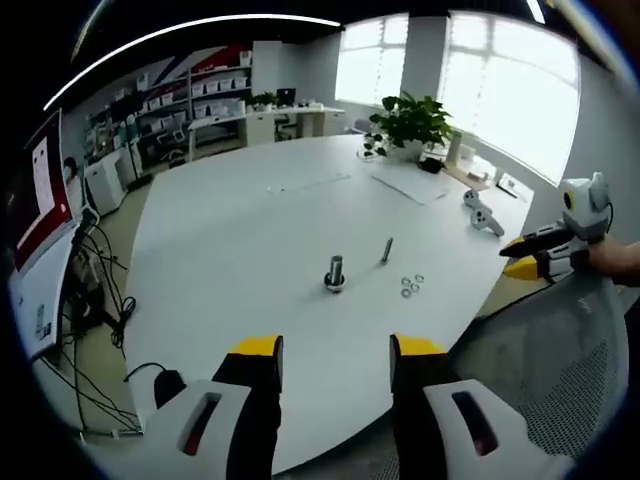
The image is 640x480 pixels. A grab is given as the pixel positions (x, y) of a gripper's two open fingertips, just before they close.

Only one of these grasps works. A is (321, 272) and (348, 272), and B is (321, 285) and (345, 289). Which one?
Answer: A

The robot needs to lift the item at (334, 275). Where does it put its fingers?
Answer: [[323, 271], [346, 274]]

